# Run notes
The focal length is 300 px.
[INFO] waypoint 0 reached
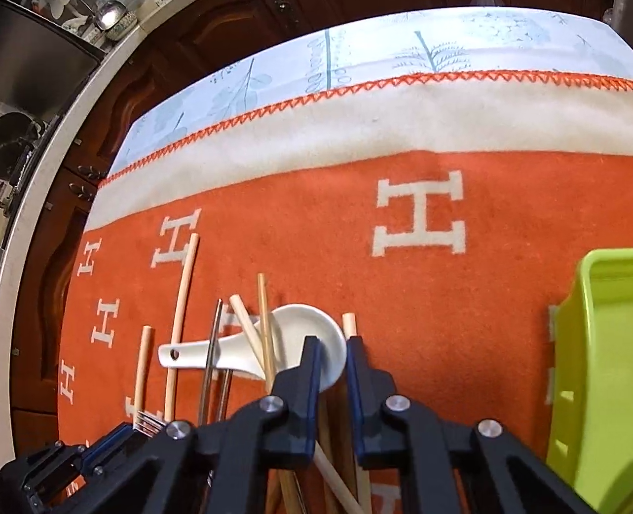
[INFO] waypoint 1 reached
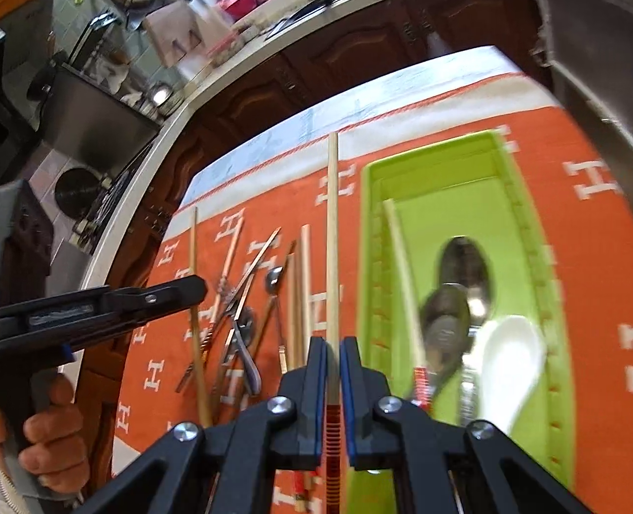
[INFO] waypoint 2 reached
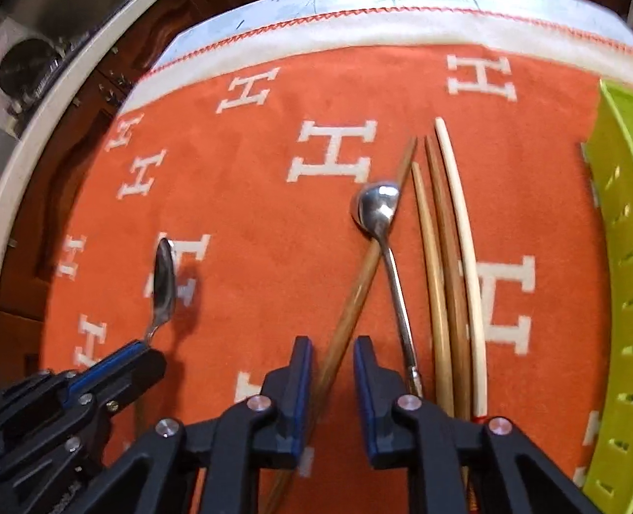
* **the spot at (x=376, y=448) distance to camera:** 6.6 centimeters.
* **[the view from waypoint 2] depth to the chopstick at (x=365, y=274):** 13.4 centimeters.
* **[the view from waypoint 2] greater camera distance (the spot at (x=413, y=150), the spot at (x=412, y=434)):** The spot at (x=413, y=150).
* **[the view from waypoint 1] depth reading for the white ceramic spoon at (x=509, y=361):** 14.5 centimeters.
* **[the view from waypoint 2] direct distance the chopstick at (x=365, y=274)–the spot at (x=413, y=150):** 7.3 centimeters.
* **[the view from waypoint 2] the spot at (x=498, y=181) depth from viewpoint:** 13.0 centimeters.
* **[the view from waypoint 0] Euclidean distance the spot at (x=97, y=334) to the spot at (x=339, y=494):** 25.4 centimeters.
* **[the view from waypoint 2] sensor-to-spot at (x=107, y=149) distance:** 27.7 centimeters.
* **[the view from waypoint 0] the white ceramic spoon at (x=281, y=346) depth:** 13.7 centimeters.
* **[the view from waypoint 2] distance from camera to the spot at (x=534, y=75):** 14.0 centimeters.
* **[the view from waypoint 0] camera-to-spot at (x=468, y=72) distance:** 16.2 centimeters.
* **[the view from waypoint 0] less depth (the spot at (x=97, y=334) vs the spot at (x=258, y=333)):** The spot at (x=258, y=333).
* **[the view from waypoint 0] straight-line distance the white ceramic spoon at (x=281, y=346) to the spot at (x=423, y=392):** 6.9 centimeters.
